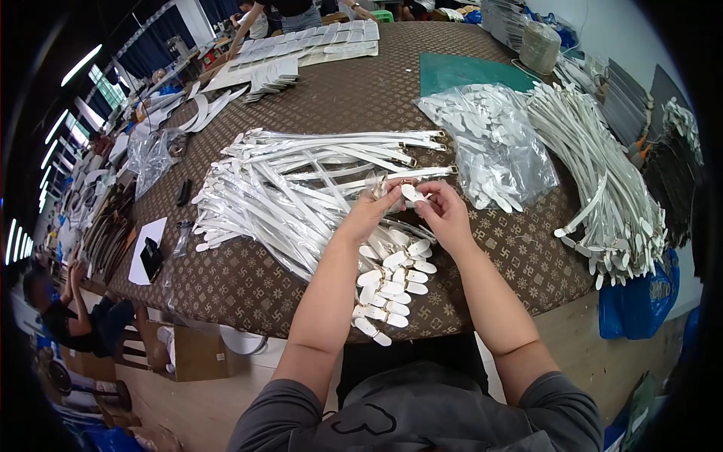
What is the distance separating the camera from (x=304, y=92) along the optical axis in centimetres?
76.8

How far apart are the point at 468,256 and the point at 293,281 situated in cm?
32.8

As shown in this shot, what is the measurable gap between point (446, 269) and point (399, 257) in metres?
0.101

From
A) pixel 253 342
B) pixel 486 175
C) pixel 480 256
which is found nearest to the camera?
pixel 480 256

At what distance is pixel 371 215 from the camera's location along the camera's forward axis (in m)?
0.363

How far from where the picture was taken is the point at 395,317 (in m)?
0.368

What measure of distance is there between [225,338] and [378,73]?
158.7cm

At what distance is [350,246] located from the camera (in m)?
0.364

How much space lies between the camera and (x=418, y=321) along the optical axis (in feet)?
1.211

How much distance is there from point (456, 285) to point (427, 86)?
658mm

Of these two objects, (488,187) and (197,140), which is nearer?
(488,187)

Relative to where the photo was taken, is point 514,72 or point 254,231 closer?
point 254,231

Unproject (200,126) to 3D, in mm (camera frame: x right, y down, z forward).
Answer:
(-774, -486, 876)

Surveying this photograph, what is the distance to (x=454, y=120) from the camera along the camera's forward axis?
552 mm

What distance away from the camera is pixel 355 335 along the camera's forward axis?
0.384 meters

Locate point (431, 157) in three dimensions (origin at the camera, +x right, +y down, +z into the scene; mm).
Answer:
(179, -162, 525)

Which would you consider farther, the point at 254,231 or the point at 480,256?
the point at 254,231

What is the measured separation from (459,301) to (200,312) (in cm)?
55.9

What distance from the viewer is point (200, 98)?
0.860 m

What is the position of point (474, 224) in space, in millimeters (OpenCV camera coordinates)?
(239, 1, 433)

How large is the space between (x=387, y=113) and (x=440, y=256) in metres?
0.449

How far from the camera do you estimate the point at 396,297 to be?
377mm

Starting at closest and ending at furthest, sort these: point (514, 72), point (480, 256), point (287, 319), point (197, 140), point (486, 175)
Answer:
point (480, 256) < point (287, 319) < point (486, 175) < point (514, 72) < point (197, 140)
